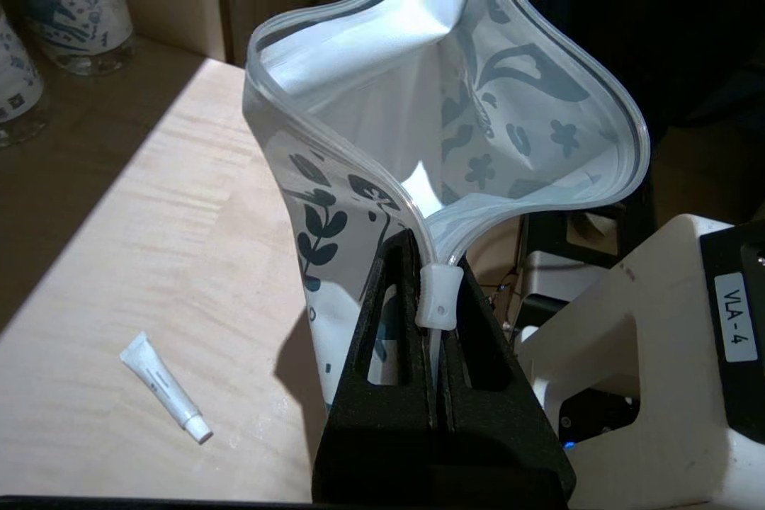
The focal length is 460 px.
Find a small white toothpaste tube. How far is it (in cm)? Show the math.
Position in the image: (165, 387)
Opposite edges: (130, 342), (201, 443)
Span in pixels = sqrt((201 - 130)^2 + (443 - 342)^2) = 123 px
True span ≈ 7.4 cm
Distance = focal length * true span / span in pixels = 460 * 7.4 / 123 = 27.7 cm
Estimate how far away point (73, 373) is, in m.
0.27
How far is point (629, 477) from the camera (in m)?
0.22
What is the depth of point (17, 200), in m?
0.30
